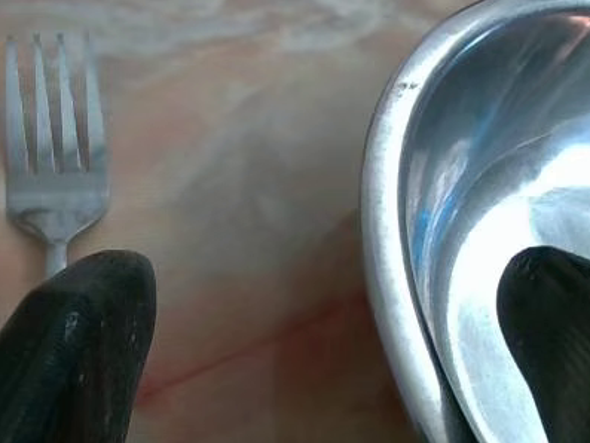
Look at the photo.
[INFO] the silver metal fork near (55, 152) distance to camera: 14 cm
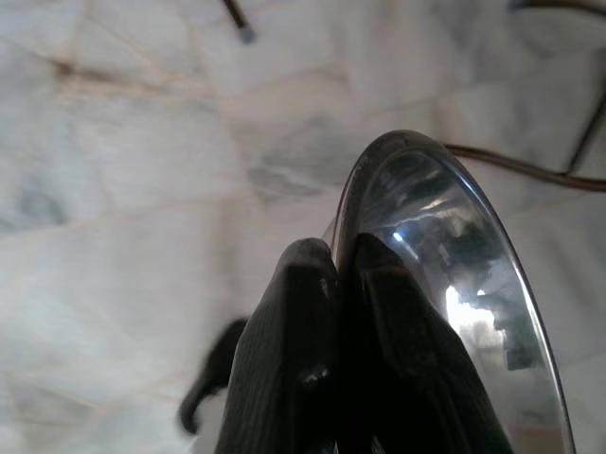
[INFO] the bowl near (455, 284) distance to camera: 18 cm
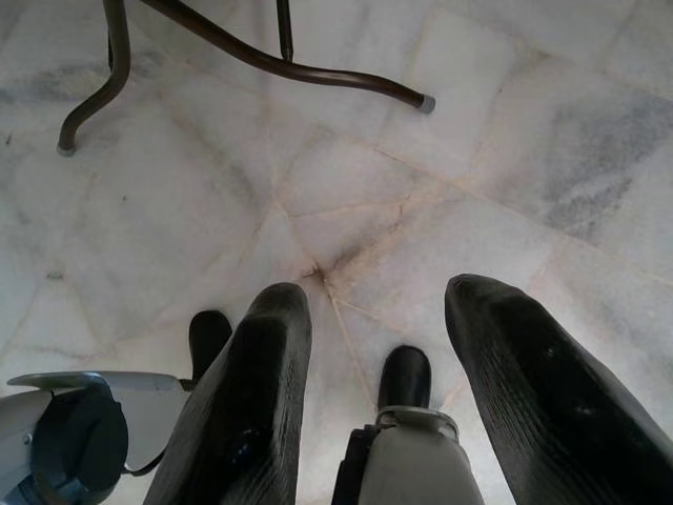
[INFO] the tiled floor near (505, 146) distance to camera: 66 cm
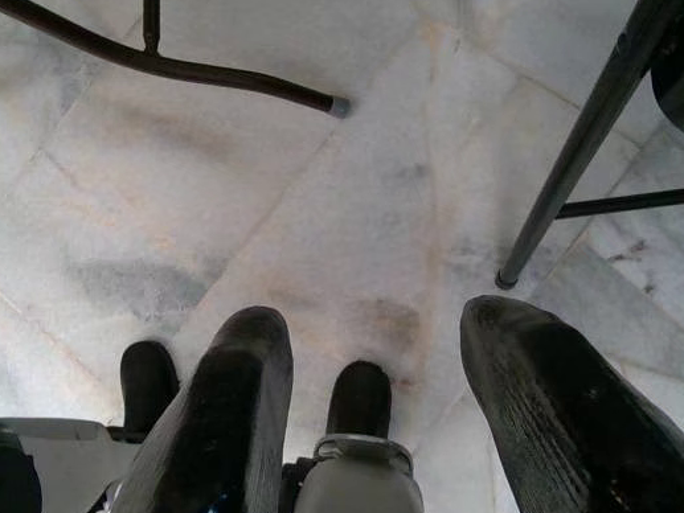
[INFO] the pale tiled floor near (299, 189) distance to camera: 68 cm
